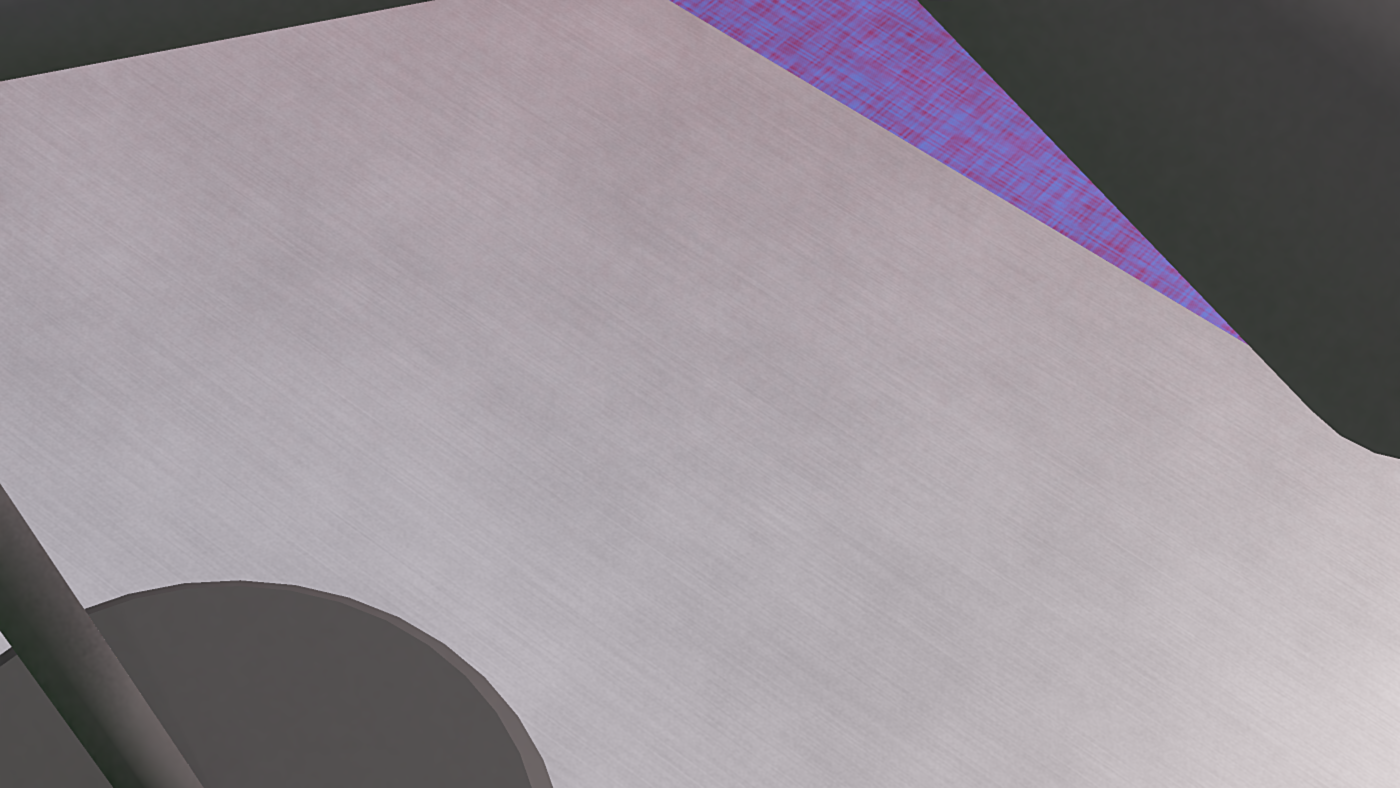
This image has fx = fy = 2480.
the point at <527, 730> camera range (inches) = 18.4
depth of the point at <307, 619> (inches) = 17.9
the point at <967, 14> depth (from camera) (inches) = 10.7
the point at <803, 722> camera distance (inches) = 18.7
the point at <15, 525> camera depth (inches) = 13.8
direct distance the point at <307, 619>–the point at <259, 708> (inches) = 0.8
